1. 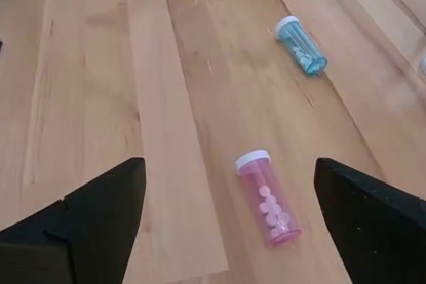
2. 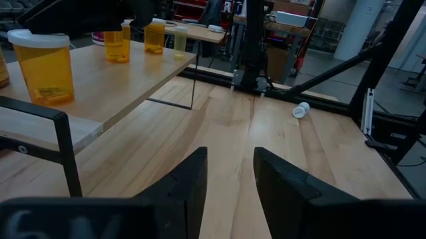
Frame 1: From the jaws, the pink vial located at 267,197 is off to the right as seen in the photo.
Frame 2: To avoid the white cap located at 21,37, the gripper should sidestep right.
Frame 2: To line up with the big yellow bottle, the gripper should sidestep left.
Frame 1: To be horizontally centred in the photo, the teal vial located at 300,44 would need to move left.
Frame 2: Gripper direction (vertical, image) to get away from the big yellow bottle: down.
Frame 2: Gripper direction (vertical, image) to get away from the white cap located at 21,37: down.
